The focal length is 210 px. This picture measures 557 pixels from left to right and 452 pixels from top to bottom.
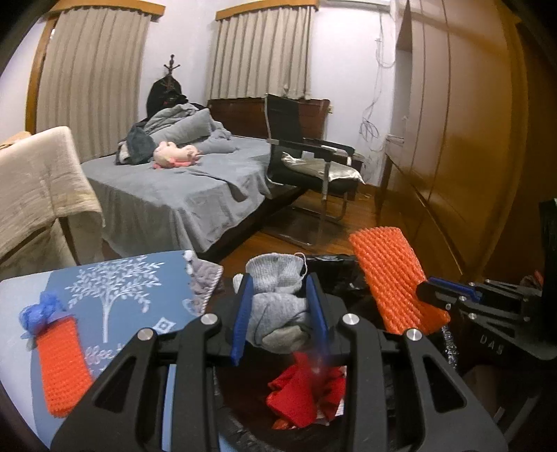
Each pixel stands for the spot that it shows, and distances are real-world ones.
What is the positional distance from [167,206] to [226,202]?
1.142ft

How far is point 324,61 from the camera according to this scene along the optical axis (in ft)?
6.422

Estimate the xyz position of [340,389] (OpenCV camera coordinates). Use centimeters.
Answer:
(9.5, 25.0, 25.3)

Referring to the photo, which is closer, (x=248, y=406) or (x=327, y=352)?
(x=327, y=352)

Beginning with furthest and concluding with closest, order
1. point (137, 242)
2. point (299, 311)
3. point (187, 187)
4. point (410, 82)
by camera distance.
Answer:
point (410, 82)
point (137, 242)
point (187, 187)
point (299, 311)

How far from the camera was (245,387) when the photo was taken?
0.718 ft

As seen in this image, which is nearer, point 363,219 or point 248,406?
point 248,406

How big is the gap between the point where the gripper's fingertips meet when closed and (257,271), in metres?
0.016

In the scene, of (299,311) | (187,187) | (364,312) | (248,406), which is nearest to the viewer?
(299,311)

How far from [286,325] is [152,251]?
99.0 cm

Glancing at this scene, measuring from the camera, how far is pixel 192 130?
4.610 ft

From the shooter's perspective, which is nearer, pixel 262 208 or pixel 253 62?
pixel 262 208

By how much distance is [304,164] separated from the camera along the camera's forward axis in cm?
128.5

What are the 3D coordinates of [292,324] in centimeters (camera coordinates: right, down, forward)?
(0.7, 5.1, 10.5)

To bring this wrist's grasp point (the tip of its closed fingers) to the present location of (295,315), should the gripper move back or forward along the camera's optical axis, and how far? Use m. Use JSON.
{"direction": "back", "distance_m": 0.024}

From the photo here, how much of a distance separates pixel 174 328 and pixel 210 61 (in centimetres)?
352.3

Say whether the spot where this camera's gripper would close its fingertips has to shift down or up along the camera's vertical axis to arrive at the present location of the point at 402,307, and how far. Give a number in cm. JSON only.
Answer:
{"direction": "down", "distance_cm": 3.4}

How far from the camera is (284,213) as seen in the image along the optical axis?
1.748 meters

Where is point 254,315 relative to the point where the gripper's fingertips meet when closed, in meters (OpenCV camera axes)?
(-0.014, 0.012, -0.021)

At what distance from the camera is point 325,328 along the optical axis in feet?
0.252

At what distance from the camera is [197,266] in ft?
1.395

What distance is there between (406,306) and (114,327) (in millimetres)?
353

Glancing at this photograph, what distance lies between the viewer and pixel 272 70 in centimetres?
214.2

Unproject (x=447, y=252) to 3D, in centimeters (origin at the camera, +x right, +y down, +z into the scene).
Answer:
(36.8, 5.3, 36.3)

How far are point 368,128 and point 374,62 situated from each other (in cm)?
88.4

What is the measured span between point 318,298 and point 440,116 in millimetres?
746

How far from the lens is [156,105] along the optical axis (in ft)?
7.328
